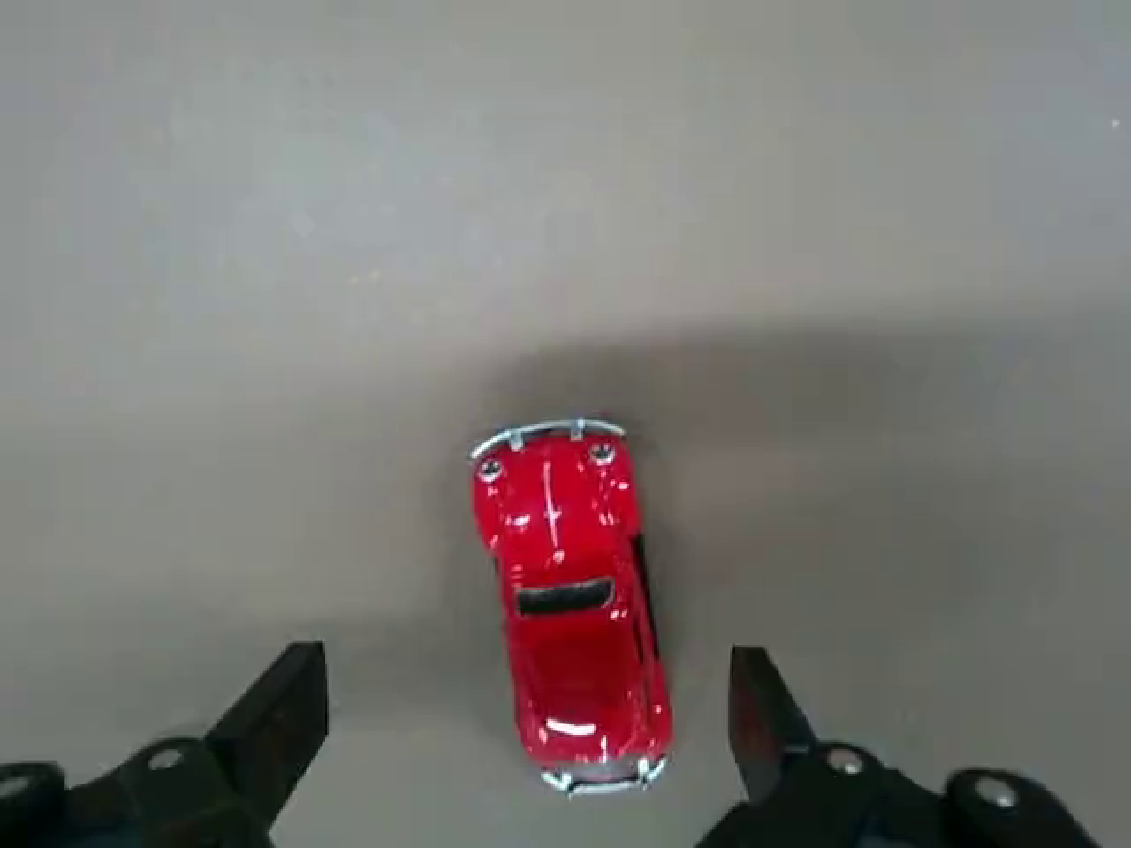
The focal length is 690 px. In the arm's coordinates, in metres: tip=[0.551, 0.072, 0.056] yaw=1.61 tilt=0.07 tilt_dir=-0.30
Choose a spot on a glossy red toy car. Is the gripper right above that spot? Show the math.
Glossy red toy car: at (552, 484)
Going straight down, the gripper lands at: (542, 599)
Error right in the image ≈ 0.003 m
Error up in the image ≈ 0.031 m
Image right, in the arm's axes = (cos(yaw), sin(yaw)) = (cos(1.61), sin(1.61)) = (-0.039, 0.999)
Image up, in the arm's axes = (-sin(yaw), cos(yaw)) = (-0.999, -0.039)
Move = error right * image right + error up * image up = 0.003 * (-0.039, 0.999) + 0.031 * (-0.999, -0.039) = (-0.031, 0.002) m
New position = tip + move = (0.551, 0.072) + (-0.031, 0.002) = (0.520, 0.074) m
Length of the move = sqrt((-0.031)^2 + 0.002^2) = 0.031 m
Lined up (within 0.02 m)? 0.031 >= 0.02, so no
